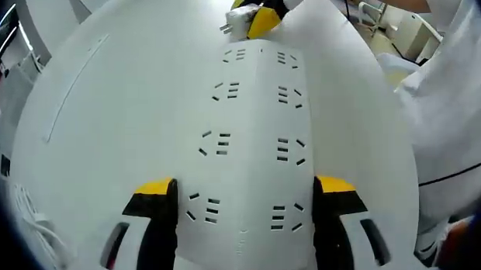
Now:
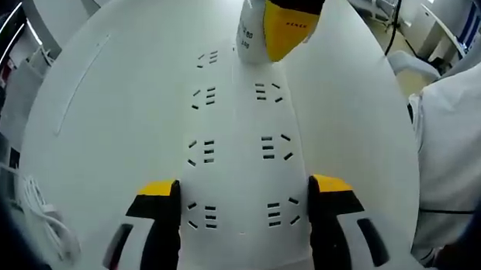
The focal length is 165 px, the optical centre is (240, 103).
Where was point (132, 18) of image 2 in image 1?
[124, 23]
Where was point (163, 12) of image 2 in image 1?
[156, 18]
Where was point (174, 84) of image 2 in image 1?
[169, 88]
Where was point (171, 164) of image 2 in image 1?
[169, 166]
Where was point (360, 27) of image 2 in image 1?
[348, 32]
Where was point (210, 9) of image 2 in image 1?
[203, 16]
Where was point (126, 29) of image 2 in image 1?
[119, 34]
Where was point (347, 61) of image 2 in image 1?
[337, 64]
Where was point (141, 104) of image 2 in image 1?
[136, 107]
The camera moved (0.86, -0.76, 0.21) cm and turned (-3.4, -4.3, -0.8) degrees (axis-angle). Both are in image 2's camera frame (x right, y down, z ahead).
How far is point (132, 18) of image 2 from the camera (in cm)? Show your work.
Match in image 1: (124, 23)
Lens distortion: too large to triangulate
Depth by eye ≈ 31.8 cm
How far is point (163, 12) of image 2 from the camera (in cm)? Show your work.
Match in image 1: (156, 18)
Lens distortion: too large to triangulate
Depth by eye ≈ 29.2 cm
